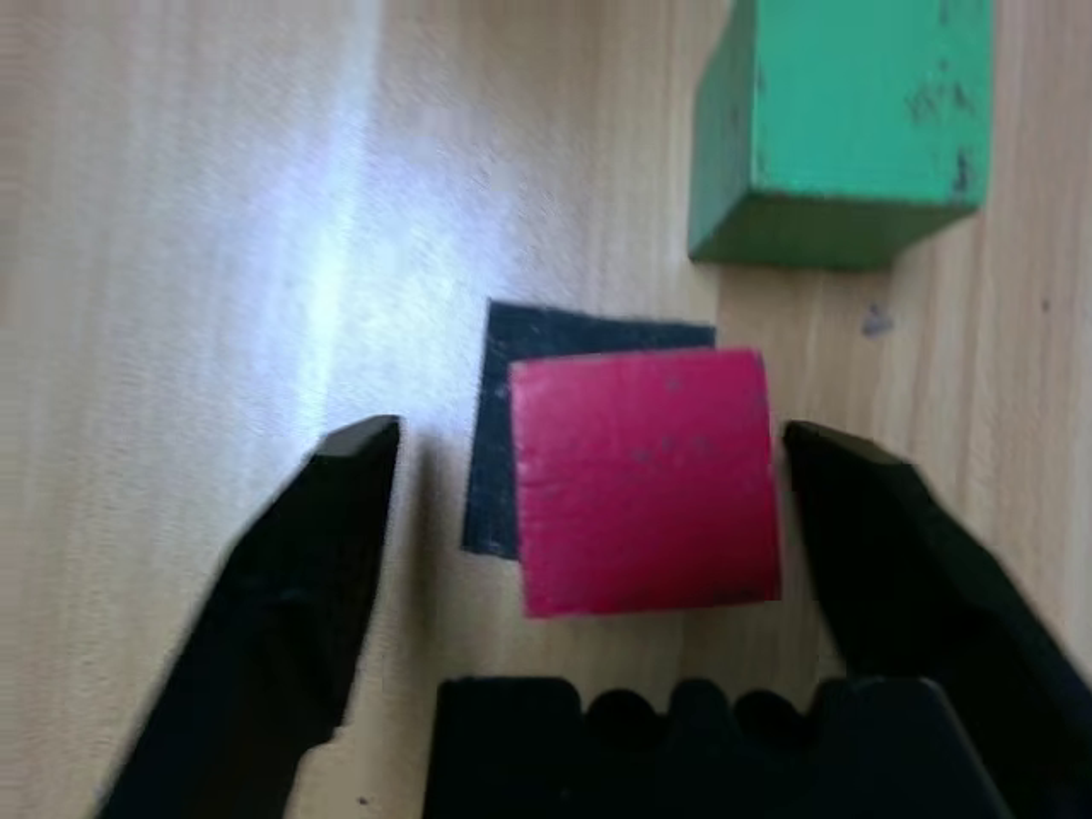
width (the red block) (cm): 4.1
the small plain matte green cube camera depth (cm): 10.9
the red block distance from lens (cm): 10.7
